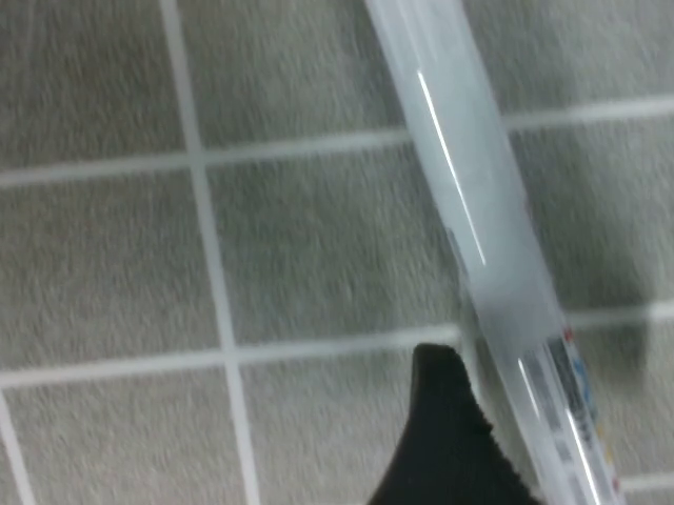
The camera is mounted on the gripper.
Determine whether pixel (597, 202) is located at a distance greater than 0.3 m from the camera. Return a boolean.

false

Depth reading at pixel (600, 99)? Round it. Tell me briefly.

Seen from the camera, pixel (600, 99) lies at a depth of 0.12 m.

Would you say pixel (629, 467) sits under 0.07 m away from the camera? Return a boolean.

false

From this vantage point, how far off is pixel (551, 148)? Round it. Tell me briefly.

Pixel (551, 148) appears at a camera distance of 0.12 m.

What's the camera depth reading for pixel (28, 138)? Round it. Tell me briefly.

In this image, the depth of pixel (28, 138) is roughly 0.12 m.

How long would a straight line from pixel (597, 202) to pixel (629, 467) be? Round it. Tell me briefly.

From pixel (597, 202) to pixel (629, 467) it is 0.06 m.

